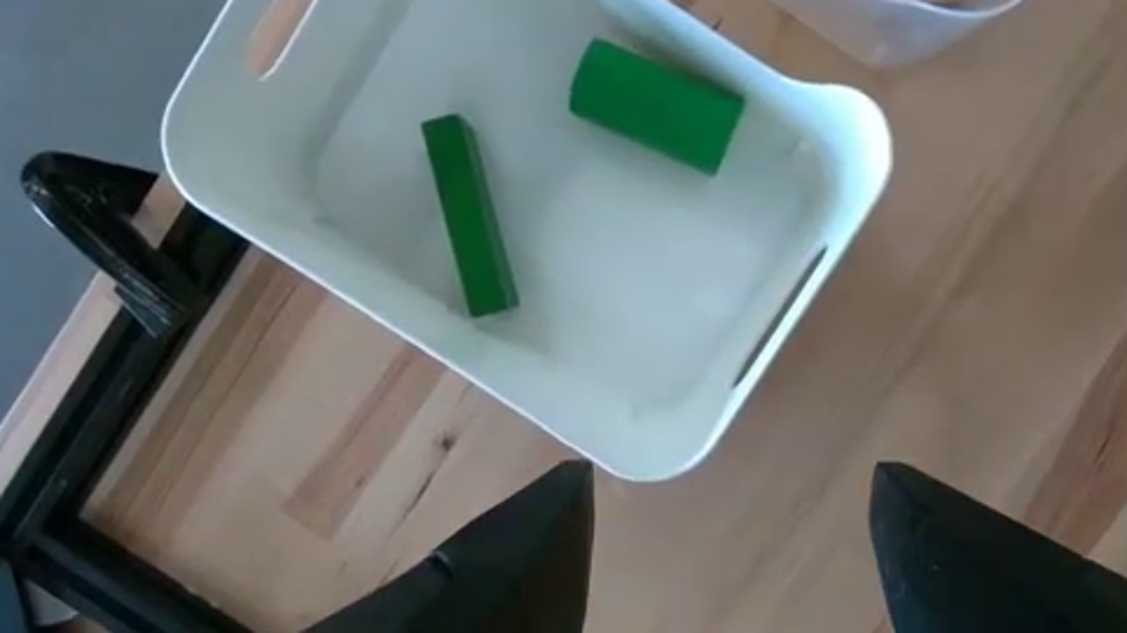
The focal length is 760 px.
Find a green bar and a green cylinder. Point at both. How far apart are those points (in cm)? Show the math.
Green bar: at (468, 218), depth: about 28.2 cm
Green cylinder: at (653, 103), depth: about 27.9 cm
Difference across the image: about 8.1 cm
Depth difference = 28.2 - 27.9 = 0.3 cm
Straight-line distance = sqrt(difference across the image^2 + depth difference^2) = sqrt(8.1^2 + 0.3^2) = 8.1 cm
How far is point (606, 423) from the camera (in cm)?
28.7
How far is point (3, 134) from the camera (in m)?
1.010
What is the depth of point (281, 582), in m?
0.317
